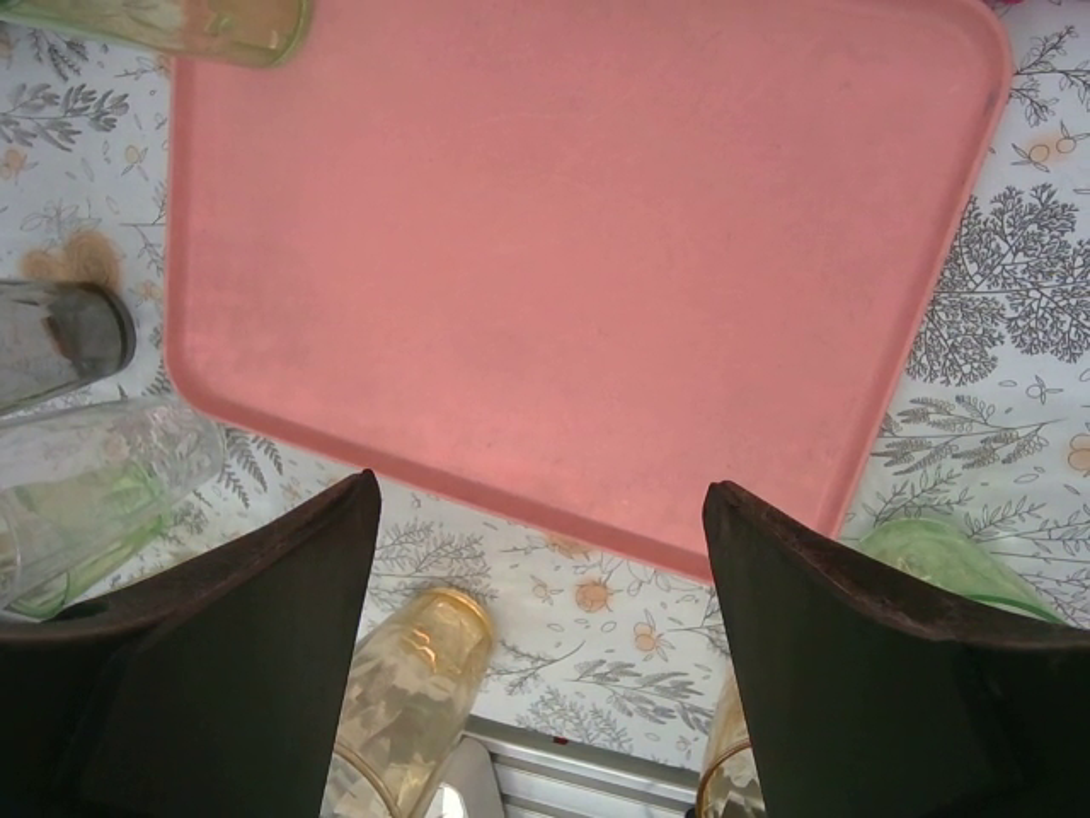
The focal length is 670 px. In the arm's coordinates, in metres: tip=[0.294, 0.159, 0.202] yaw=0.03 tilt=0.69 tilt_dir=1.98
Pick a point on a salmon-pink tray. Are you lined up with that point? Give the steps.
Salmon-pink tray: at (562, 264)
Spot straight below the gripper: (659, 359)
Offset right in the image: about -0.048 m
Offset up in the image: about 0.043 m
Image right, in the arm's axes = (cos(yaw), sin(yaw)) = (cos(0.03), sin(0.03)) = (1.000, 0.030)
Image up, in the arm's axes = (-sin(yaw), cos(yaw)) = (-0.030, 1.000)
Move = offset right * image right + offset up * image up = -0.048 * (1.000, 0.030) + 0.043 * (-0.030, 1.000) = (-0.049, 0.042) m
New position = tip + move = (0.294, 0.159) + (-0.049, 0.042) = (0.245, 0.201) m
Length of the move = sqrt((-0.049)^2 + 0.042^2) = 0.065 m
Lined up (within 0.02 m)? 0.065 >= 0.02, so no
